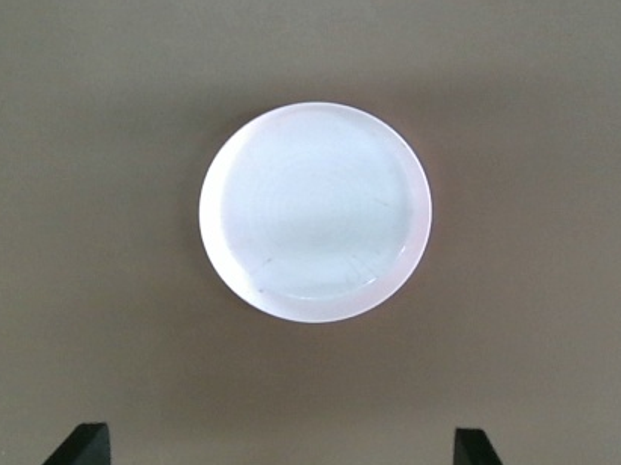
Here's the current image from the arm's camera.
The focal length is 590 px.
does pixel (x=562, y=310) exceed 0.2 m in distance from the camera
Return a boolean. true
Please compute the straight-line distance between pixel (x=204, y=127) and pixel (x=605, y=455). (in m) It comes to 0.497 m.
distance camera pixel (x=295, y=206)
(in m) About 0.480 m.
For this image, is pixel (x=463, y=269) less than 0.2 m away from the camera? Return a boolean. false
How far is pixel (x=278, y=326) from me, looking through this camera, in m? It's about 0.519 m away.
Check whether pixel (x=380, y=11) lies at a greater depth than pixel (x=605, y=455). Return a boolean. false
If I'm looking through this camera, how far away is pixel (x=204, y=127), in m? Its depth is about 0.460 m.
If I drew a straight line from pixel (x=380, y=11) to pixel (x=562, y=310), how long would it be, in m? Estimated: 0.306 m.
